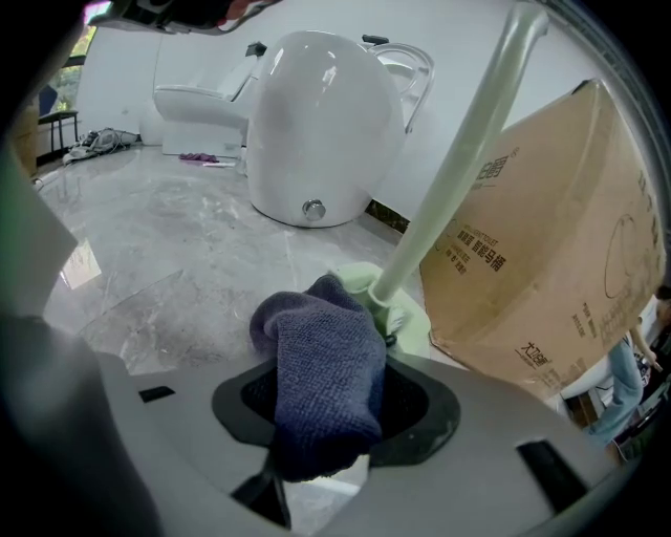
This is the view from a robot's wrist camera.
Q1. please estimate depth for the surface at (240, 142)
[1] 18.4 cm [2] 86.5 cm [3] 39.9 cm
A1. 2

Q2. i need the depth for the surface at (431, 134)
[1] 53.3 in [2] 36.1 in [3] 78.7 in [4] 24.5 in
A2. 4

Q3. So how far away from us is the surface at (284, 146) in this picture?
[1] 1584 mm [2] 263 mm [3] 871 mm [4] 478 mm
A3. 2

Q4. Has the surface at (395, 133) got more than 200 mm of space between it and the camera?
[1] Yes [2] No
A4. 1

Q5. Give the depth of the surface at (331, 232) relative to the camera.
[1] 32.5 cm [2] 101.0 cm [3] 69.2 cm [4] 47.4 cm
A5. 4

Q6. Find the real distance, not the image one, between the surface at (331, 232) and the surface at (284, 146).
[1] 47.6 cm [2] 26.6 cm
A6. 2

